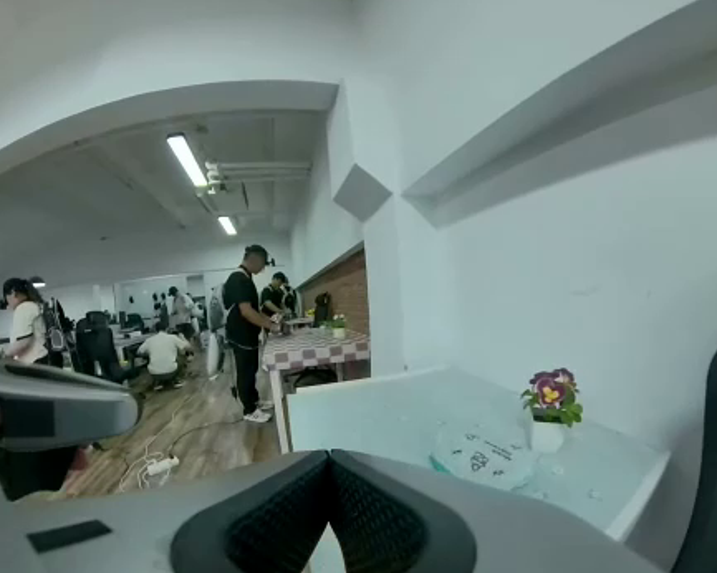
Work out how far pixel (467, 240) is from pixel (527, 163). (in inches)
=> 13.7 in
Work out how far pixel (416, 426) is from pixel (226, 250). (in inches)
=> 202.9 in
Work out how far pixel (230, 158) is from the pouch seen at (481, 454). (in inches)
=> 162.7 in
Work out how far pixel (409, 252) is from pixel (393, 153). (in inches)
=> 17.9 in
From where this photo was taken, how far away is pixel (467, 240) (inches)?
=> 36.7 in
Report the depth value at the pouch seen at (481, 454). (in inches)
=> 12.3 in
What's the camera's distance to pixel (393, 153) (inches)?
=> 42.5 in
For this image, determine the depth of pixel (527, 163). (in inches)
=> 26.0 in
